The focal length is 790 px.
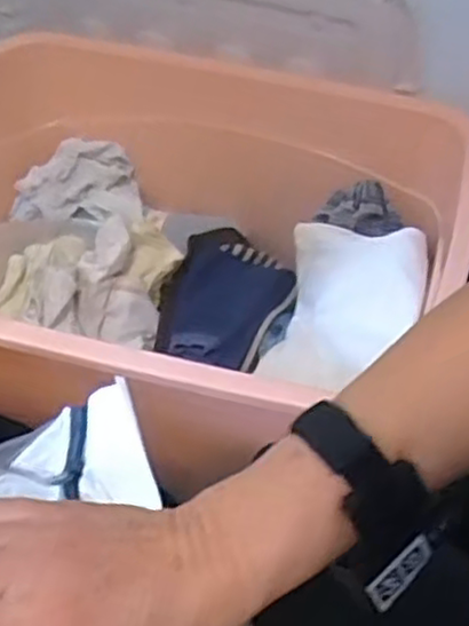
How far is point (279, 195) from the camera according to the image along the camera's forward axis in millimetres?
1286

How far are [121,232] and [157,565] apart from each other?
88.4 centimetres

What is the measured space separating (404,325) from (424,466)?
27.16 inches

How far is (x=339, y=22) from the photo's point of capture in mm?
1158

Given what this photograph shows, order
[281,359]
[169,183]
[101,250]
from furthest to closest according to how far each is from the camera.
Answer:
[169,183] → [101,250] → [281,359]

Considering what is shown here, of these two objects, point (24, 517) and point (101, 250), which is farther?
point (101, 250)

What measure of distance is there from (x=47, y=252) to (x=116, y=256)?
0.095 m

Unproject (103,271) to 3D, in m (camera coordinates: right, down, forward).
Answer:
(-0.178, -0.055, 1.112)

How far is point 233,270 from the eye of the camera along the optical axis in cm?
122.1

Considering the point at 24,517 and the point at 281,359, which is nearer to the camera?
the point at 24,517

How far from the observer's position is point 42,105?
125.1 centimetres

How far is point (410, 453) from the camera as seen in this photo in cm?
33.2

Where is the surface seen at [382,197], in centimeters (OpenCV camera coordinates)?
(21.6, -16.8, 115.1)

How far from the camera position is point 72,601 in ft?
0.988

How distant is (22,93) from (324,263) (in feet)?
1.732

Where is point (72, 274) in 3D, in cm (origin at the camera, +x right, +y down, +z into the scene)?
(-22.2, -5.2, 112.7)

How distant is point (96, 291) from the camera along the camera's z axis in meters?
1.119

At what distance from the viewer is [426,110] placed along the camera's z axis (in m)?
1.071

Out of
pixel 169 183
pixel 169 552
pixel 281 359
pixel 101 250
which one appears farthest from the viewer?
pixel 169 183

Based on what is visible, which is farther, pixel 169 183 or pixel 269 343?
pixel 169 183

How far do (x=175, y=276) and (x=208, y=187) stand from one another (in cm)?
18.1

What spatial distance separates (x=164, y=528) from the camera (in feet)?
1.117

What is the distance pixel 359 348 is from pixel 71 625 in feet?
2.432
